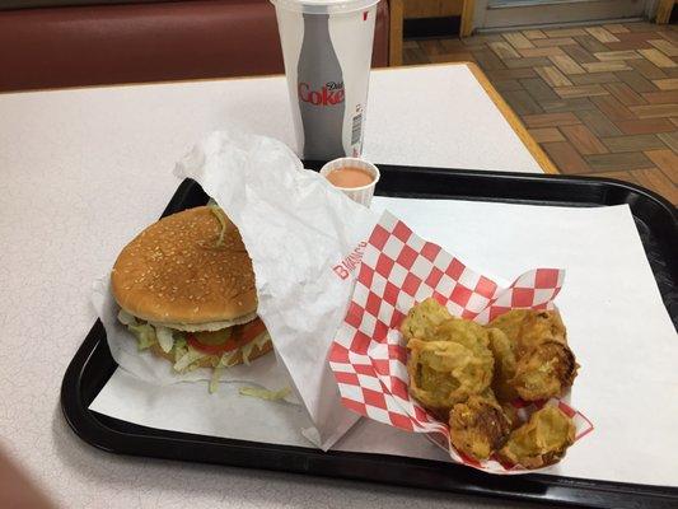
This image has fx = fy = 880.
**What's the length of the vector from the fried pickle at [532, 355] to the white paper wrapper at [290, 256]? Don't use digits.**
one hundred eighty-eight millimetres

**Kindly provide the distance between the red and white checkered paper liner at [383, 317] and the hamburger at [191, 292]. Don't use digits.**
one hundred fifty-one millimetres

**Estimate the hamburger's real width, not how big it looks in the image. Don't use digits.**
one hundred twenty-seven millimetres

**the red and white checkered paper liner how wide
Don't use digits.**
two hundred four millimetres

